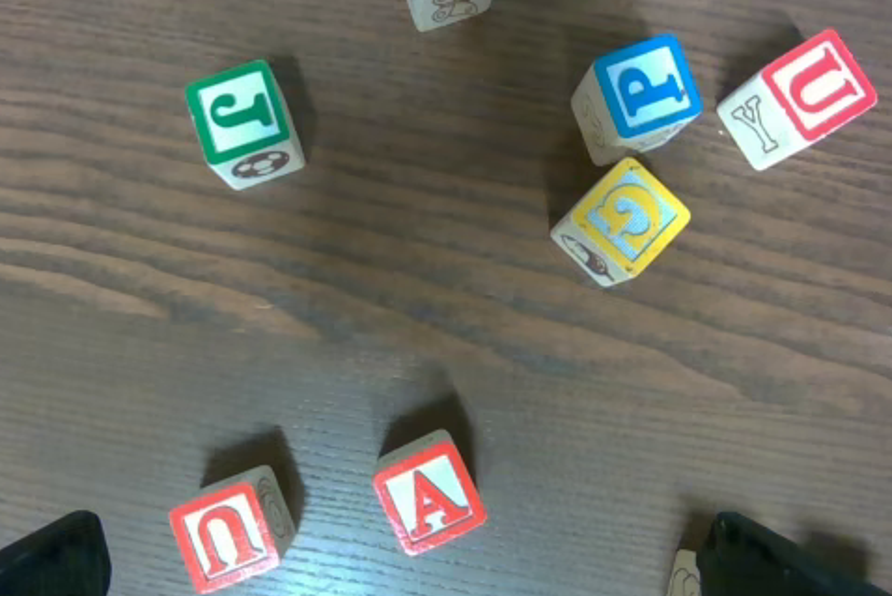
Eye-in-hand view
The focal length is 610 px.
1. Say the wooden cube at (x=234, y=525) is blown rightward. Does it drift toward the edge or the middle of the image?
The middle
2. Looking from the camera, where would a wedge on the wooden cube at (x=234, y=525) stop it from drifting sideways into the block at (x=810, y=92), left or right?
Right
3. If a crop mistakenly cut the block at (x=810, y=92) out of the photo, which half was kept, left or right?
Left
